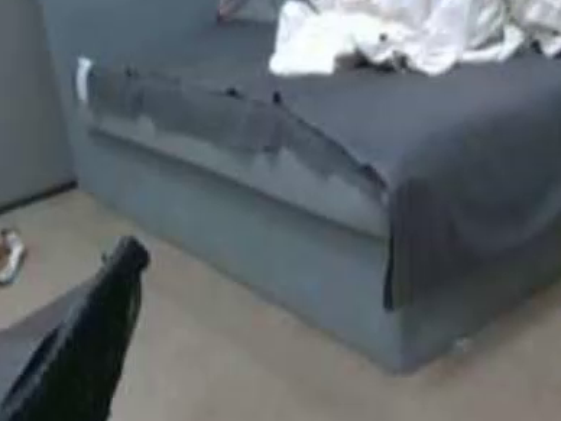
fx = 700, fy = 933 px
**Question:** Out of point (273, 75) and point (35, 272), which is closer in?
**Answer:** Should be point (273, 75).

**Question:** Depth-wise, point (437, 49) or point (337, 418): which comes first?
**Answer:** point (337, 418)

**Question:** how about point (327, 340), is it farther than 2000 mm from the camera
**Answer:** no

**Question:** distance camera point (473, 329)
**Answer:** About 1065 mm.

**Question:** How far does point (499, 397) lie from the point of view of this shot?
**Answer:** 927 mm or so.

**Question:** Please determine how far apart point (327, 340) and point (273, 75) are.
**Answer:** 363 mm

